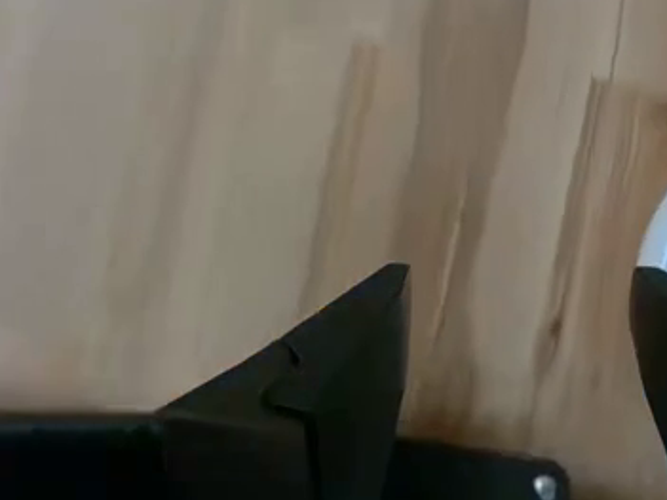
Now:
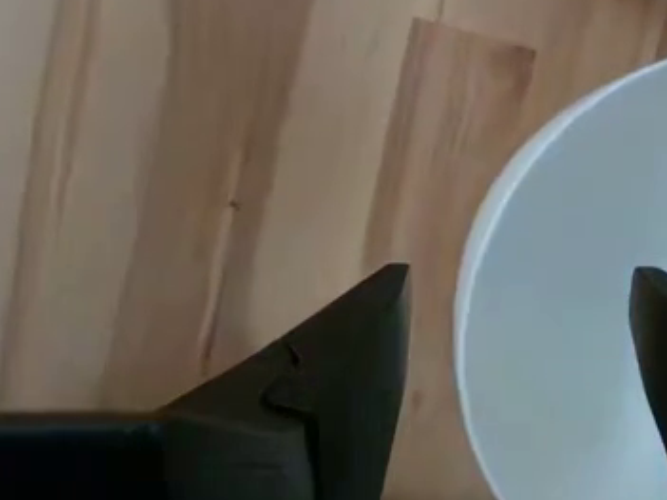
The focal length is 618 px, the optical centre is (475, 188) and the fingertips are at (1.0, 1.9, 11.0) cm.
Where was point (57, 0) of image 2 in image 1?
[347, 77]
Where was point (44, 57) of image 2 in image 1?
[336, 116]
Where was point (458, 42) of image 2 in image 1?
[626, 96]
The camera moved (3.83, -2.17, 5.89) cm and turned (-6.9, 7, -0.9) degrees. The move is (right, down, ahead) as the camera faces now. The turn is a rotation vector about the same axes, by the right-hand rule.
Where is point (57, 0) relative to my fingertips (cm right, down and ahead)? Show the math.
In image 1: (347, 77)
Lens distortion: small
Corrected for the turn = (347, 77) rotated by (6.9, -7, 0.9) degrees = (263, -10)
Disparity in x = 263 - 57 = 206 px
Pixels from centre = 263 - 475 = -212 px
Depth = (focal length × move right - pixels from centre × move ahead) / disparity = (618 × 3.83 - (-212) × 5.89) / 206 = (2366.94 - (-1248.68)) / 206 = 3615.62 / 206 = 17.6 cm
Right of the camera ≈ -12.1 cm
Down from the camera ≈ -5.4 cm
From the fingertips = (right, down, depth) - fingertips = (-12.1, -5.4, 17.6) - (1.0, 1.9, 11.0) = (-13.1, -7.3, 6.6) cm
Between the fingers? no
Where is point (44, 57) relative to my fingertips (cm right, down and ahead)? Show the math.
In image 1: (336, 116)
Lens distortion: small
Corrected for the turn = (336, 116) rotated by (6.9, -7, 0.9) degrees = (252, 32)
Disparity in x = 252 - 44 = 208 px
Pixels from centre = 252 - 475 = -223 px
Depth = (focal length × move right - pixels from centre × move ahead) / disparity = (618 × 3.83 - (-223) × 5.89) / 208 = (2366.94 - (-1313.47)) / 208 = 3680.41 / 208 = 17.7 cm
Right of the camera ≈ -12.5 cm
Down from the camera ≈ -3.8 cm
From the fingertips = (right, down, depth) - fingertips = (-12.5, -3.8, 17.7) - (1.0, 1.9, 11.0) = (-13.5, -5.7, 6.7) cm
Between the fingers? no
